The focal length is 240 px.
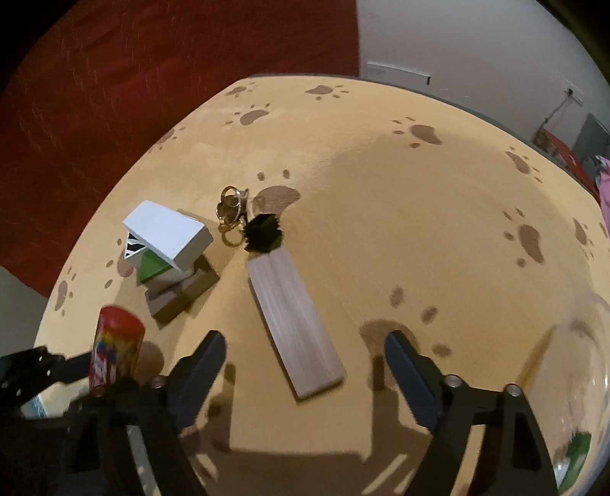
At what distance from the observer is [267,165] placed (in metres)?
0.218

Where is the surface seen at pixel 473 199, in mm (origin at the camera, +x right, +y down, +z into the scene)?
(153, -48, 173)

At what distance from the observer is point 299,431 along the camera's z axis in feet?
0.349

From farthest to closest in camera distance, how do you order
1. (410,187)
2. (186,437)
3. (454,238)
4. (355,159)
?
(355,159) → (410,187) → (454,238) → (186,437)

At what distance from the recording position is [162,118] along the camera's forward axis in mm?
303

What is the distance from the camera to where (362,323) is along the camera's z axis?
136mm

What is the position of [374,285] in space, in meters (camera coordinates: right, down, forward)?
(0.045, 0.024, 0.147)

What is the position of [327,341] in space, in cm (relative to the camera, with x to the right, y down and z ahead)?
(1.2, 5.1, 12.0)

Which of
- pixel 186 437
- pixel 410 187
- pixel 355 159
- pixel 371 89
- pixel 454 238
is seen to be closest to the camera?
pixel 186 437

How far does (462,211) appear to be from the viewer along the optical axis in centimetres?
16.8

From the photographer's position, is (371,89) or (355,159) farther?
(371,89)

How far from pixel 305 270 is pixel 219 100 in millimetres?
369

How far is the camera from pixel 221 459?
0.098m

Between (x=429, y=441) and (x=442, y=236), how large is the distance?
0.478 ft

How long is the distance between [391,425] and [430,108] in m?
0.363

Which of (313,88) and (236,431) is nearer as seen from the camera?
(236,431)

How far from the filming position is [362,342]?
130 millimetres

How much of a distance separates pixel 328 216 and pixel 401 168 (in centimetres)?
8.9

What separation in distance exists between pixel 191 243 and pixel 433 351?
0.160 m

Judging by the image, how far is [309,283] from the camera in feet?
0.503

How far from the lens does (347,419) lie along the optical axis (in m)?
0.108

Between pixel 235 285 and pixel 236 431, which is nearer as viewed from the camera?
pixel 236 431

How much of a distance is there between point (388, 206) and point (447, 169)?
89 millimetres
